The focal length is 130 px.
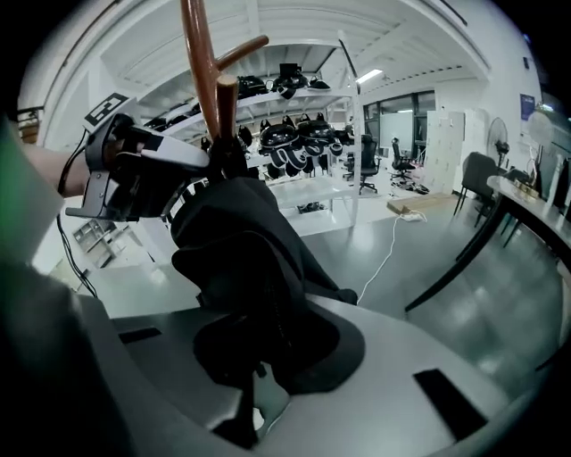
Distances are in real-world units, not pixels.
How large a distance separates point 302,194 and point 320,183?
0.317m

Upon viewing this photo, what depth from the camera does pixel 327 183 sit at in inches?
51.88

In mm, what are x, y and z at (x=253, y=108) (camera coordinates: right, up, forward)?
(-281, 965, 871)

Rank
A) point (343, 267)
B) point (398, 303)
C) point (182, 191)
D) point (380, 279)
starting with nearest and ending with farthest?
point (182, 191) → point (398, 303) → point (380, 279) → point (343, 267)

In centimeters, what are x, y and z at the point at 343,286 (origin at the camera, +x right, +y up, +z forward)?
(35.7, -38.0, 79.6)

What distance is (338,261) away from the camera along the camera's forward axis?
38.07 inches

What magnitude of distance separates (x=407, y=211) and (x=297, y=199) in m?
1.692

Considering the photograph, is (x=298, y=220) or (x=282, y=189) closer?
(x=282, y=189)

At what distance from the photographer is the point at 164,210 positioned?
14.1cm

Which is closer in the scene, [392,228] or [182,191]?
[182,191]

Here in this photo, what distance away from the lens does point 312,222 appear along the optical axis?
5.420ft

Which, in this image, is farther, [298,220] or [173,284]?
[298,220]

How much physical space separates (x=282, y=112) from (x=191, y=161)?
59.32 inches

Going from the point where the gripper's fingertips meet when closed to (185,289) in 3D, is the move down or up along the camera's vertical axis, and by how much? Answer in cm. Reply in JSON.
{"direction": "down", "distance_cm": 49.7}

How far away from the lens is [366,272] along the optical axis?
837 mm

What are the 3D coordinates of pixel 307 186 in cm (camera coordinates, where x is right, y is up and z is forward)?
(19.4, 42.4, 135.1)

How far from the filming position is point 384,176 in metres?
3.211

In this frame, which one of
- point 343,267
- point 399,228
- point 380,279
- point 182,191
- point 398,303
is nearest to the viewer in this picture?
point 182,191

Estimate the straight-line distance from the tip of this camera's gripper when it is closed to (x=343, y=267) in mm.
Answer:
938

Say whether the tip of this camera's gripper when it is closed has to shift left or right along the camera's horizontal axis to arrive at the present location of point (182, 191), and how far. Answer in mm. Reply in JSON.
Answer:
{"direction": "left", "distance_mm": 137}

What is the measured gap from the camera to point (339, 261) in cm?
96.5

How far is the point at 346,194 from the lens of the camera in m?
1.118

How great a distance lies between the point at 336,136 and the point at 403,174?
343.0 cm

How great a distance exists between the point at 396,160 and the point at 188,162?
4066 millimetres

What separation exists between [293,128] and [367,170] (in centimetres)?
202.4

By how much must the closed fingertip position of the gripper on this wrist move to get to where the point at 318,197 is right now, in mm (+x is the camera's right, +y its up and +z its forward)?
(263, 301, 998)

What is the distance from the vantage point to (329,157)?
143.1cm
